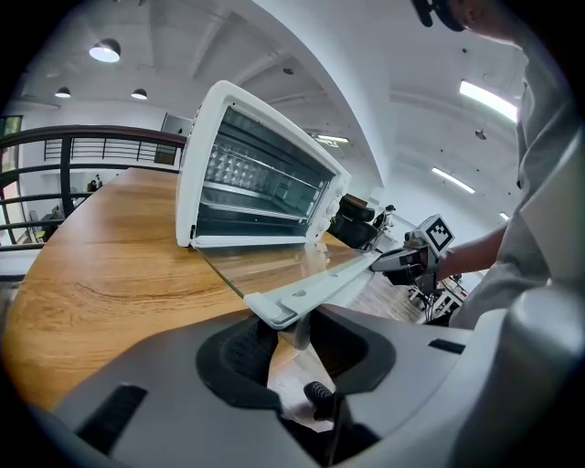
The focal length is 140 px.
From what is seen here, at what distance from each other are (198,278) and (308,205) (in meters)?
0.35

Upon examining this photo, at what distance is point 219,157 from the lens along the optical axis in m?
0.35

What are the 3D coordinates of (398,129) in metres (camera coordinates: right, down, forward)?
(2.556, -2.563, 2.301)

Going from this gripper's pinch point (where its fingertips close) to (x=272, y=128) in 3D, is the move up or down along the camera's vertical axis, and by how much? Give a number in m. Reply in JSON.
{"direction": "up", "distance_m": 0.234}

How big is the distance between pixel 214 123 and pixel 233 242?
0.20 meters

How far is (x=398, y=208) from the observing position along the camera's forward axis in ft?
11.87

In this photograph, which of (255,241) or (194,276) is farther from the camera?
(255,241)

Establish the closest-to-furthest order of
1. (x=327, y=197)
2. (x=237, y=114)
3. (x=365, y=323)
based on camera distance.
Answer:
1. (x=365, y=323)
2. (x=237, y=114)
3. (x=327, y=197)

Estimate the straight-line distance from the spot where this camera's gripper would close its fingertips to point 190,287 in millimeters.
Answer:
164

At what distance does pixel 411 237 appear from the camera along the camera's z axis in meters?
0.26

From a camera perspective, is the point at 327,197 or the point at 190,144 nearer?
the point at 190,144

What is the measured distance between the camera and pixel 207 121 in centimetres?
12.9

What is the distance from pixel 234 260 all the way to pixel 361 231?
1.04m

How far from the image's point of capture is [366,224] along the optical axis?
3.267ft

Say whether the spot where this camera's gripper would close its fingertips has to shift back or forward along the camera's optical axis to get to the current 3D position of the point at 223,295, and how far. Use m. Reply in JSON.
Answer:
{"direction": "forward", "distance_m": 0.071}

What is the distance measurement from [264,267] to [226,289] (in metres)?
0.10

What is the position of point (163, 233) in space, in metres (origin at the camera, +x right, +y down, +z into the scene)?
(-0.263, -0.006, 0.223)

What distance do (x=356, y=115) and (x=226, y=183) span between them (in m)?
2.19

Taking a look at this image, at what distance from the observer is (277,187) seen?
0.52m

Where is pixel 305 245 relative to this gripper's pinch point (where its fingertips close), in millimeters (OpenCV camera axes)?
(42, -22, 358)

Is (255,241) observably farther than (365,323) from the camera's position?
Yes

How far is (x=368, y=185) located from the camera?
4.27 metres

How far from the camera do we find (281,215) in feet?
1.17

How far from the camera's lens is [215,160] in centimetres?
34.8

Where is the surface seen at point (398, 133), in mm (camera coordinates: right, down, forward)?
(2672, -2544, 2423)

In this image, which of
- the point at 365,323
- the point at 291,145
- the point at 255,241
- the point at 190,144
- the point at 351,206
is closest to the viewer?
the point at 365,323

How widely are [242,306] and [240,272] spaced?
7.2cm
